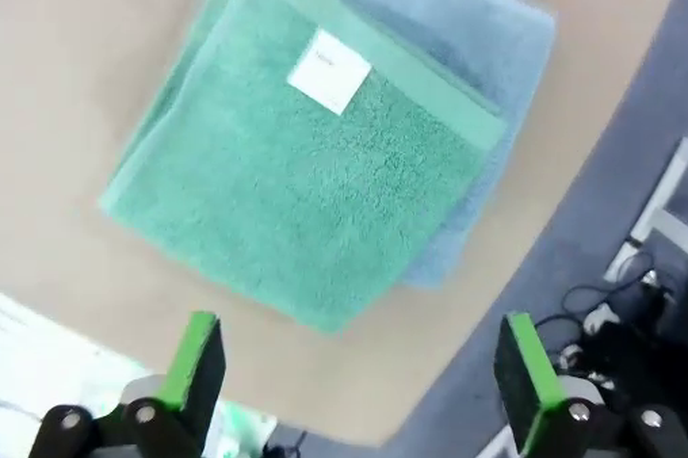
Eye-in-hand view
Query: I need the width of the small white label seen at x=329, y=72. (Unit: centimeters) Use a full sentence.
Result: The width of the small white label seen at x=329, y=72 is 3.3 centimeters.
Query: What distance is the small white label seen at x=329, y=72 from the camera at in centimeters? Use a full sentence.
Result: The image puts the small white label seen at x=329, y=72 at a depth of 24.6 centimeters.
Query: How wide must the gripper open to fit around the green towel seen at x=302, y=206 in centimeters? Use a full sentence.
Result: The width of the green towel seen at x=302, y=206 is 16.6 centimeters.
